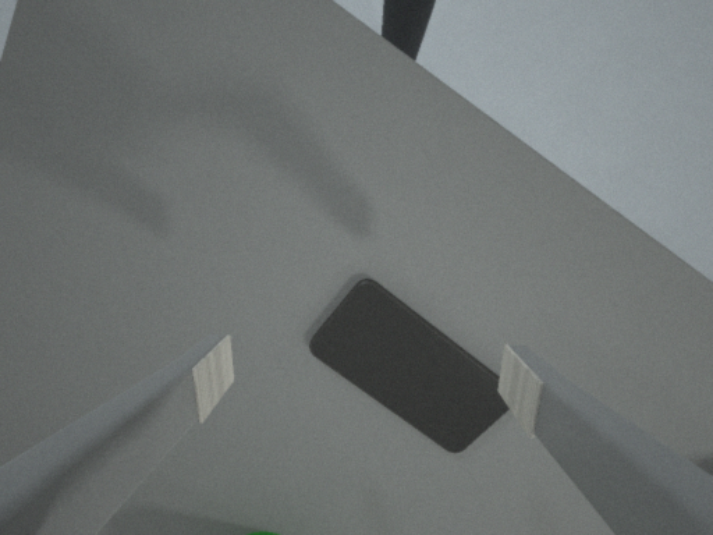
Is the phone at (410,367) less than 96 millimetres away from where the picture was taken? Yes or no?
no
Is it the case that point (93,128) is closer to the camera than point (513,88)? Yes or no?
yes
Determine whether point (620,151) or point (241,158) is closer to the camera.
point (241,158)
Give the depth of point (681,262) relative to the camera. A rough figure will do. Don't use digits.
one hundred eighty-eight millimetres
